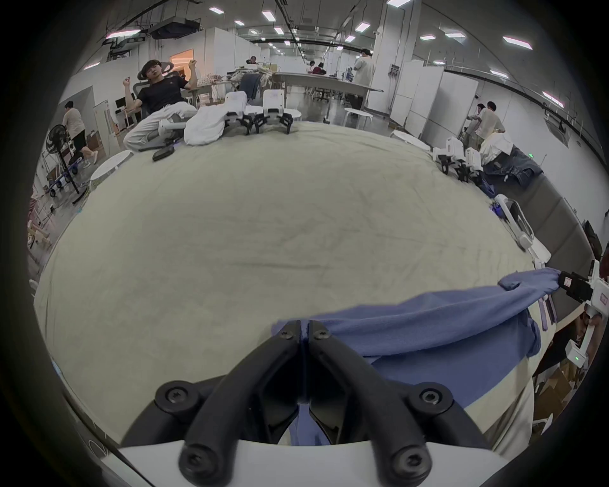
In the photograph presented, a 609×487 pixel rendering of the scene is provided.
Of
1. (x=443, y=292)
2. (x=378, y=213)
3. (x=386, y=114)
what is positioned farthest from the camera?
(x=386, y=114)

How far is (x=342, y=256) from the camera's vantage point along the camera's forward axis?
10.43 inches

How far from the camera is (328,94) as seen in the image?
14.471ft

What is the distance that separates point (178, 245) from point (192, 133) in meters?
0.547

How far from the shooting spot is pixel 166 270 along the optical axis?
21.3cm

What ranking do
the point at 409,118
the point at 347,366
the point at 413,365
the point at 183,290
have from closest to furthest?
the point at 347,366
the point at 413,365
the point at 183,290
the point at 409,118

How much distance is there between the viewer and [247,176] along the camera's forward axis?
1.252 feet

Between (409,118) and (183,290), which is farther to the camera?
(409,118)

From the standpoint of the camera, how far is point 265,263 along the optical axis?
0.243 m

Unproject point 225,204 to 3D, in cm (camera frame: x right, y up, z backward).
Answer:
(-15.2, 7.4, -31.4)

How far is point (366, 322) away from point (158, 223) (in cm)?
37.8

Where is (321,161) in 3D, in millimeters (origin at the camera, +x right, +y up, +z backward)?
(45, 229, -468)

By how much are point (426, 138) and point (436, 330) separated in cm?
420.3

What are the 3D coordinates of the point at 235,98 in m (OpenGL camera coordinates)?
(-0.282, 0.585, -0.532)

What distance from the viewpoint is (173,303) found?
0.185 meters

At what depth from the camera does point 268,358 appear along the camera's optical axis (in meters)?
0.069

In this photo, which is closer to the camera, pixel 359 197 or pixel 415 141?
pixel 359 197

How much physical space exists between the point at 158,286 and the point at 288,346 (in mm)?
231

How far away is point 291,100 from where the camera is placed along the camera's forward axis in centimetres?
409.7

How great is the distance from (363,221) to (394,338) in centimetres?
21.6

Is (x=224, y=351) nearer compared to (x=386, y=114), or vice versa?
(x=224, y=351)

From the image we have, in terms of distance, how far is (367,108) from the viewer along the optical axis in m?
4.331

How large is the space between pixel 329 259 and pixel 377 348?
0.456 feet
